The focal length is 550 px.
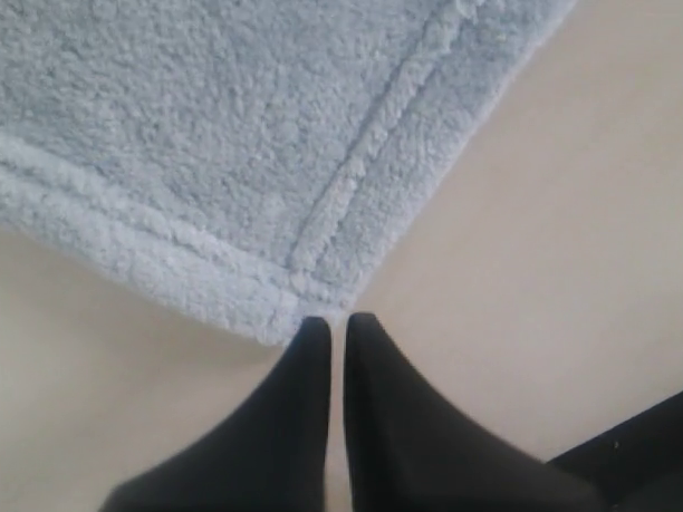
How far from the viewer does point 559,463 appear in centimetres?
19.3

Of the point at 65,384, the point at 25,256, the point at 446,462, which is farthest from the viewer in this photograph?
the point at 65,384

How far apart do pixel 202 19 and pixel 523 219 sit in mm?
90

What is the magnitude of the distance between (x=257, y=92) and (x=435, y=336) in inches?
3.38

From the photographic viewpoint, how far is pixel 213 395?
159 millimetres

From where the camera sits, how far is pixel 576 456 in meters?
0.192

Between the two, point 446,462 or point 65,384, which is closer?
point 446,462

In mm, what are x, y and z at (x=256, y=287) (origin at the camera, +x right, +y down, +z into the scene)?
(-21, 8, 132)

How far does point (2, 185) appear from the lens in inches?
4.47

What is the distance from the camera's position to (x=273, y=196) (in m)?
0.124

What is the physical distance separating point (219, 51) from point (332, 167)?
0.034 m

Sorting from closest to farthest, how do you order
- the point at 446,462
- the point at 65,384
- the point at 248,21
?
the point at 446,462 → the point at 248,21 → the point at 65,384

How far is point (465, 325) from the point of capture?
15.8 cm

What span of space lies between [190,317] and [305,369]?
0.063 metres

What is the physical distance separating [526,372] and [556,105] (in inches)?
3.26

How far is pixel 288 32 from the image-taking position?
0.108 meters

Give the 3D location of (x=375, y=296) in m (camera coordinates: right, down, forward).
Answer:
(0.009, 0.011, 0.148)

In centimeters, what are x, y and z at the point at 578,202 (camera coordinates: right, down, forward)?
(6.1, -1.4, 14.1)

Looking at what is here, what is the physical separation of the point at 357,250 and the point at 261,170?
0.100 ft

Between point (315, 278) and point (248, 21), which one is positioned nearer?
point (248, 21)

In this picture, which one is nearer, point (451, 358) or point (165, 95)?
point (165, 95)

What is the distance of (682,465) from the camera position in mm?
199

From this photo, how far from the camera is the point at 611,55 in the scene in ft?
0.401
